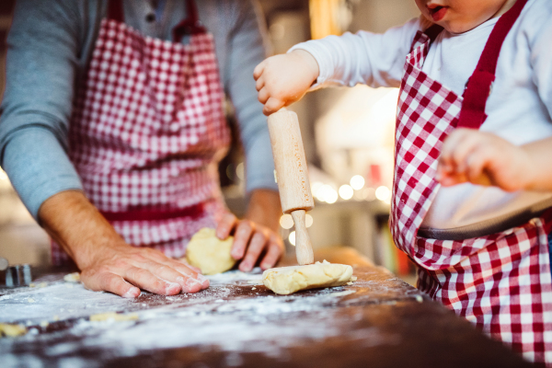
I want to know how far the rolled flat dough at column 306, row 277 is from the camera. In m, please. 0.618 m
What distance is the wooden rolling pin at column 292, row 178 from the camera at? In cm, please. 66.2 cm
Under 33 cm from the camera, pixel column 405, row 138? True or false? False
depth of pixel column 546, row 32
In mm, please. 545 mm
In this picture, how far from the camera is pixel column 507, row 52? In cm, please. 58.2 cm
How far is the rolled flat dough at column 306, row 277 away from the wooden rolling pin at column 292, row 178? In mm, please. 125 mm
